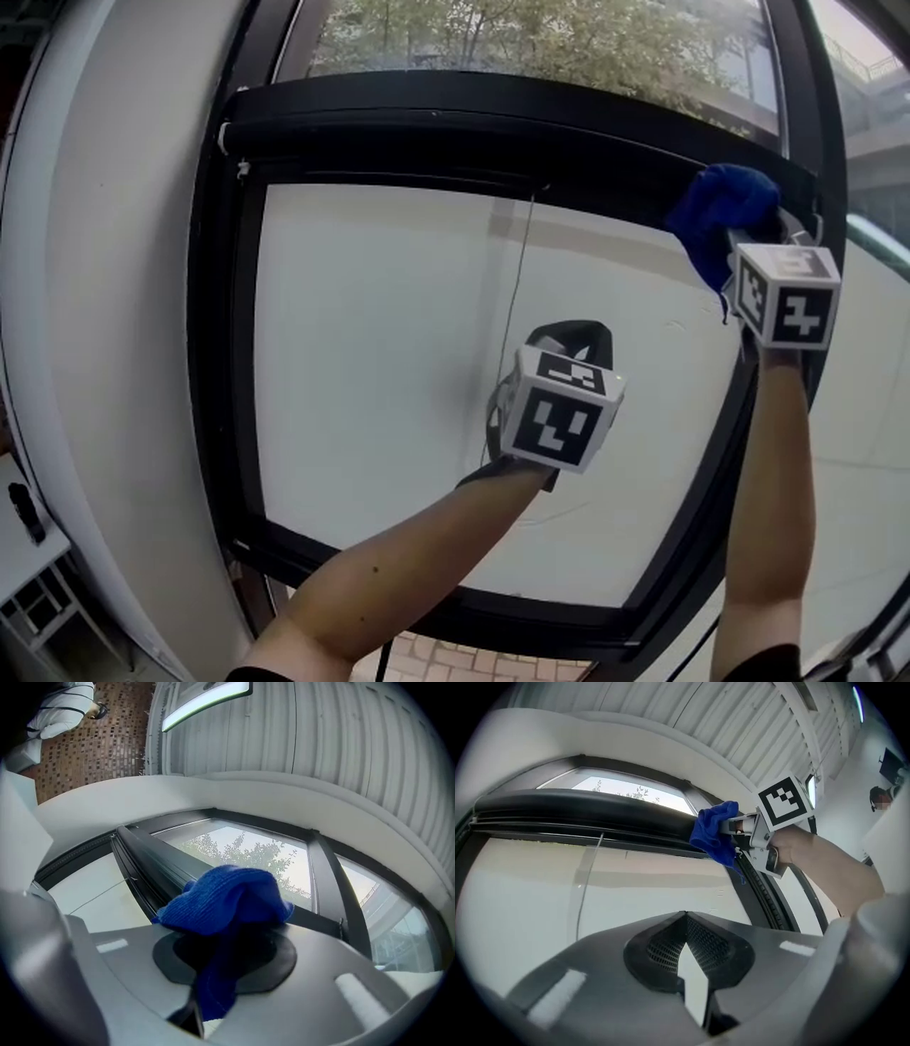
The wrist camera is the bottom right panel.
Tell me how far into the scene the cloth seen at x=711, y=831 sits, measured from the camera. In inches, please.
7.9 in
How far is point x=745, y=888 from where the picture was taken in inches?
11.5 in
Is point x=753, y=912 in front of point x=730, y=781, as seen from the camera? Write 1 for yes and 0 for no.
1
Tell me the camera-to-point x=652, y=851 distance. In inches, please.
10.1 in
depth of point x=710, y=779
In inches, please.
36.1 in
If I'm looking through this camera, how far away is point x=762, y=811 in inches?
4.7 in
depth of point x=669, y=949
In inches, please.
3.0 in
